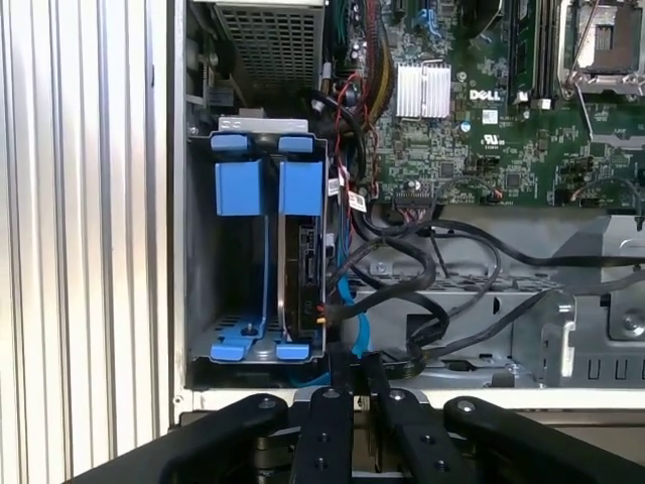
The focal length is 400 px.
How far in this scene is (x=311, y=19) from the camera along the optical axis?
0.646ft

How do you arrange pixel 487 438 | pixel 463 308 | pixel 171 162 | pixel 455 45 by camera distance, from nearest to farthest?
pixel 487 438 < pixel 171 162 < pixel 463 308 < pixel 455 45

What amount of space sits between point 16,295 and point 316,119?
11.89 inches

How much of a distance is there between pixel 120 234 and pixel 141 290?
0.053 meters

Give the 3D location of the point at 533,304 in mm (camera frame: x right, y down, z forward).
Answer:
(130, 35, 244)

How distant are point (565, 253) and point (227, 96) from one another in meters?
0.269

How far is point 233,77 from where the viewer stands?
23.7 centimetres

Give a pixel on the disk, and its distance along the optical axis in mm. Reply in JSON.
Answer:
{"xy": [301, 273], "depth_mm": 208}

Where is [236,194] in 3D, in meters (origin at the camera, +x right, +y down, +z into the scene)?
(-0.043, -0.027, 0.200)

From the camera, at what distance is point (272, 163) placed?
0.703 feet

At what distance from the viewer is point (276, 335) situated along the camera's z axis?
232 mm

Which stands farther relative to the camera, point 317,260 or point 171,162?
point 317,260

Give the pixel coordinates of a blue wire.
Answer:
(363, 331)

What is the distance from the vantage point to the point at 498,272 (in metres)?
0.351

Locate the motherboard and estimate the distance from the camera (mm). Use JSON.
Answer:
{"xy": [474, 150], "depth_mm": 342}

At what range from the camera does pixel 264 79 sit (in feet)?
0.931

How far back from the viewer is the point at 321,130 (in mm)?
281

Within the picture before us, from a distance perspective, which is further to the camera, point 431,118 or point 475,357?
point 431,118

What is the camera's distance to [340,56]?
0.329m

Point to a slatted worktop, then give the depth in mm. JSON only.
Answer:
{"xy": [81, 202], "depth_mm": 345}
